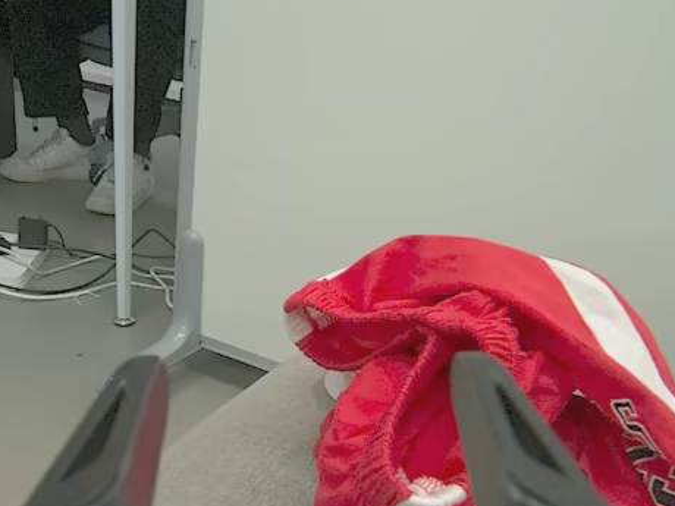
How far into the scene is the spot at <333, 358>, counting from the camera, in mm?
344mm

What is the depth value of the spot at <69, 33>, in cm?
148.7cm

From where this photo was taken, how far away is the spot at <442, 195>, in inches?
33.8in

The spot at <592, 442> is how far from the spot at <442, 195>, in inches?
23.1in

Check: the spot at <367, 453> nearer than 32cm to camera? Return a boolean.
true

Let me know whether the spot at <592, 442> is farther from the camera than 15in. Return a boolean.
false

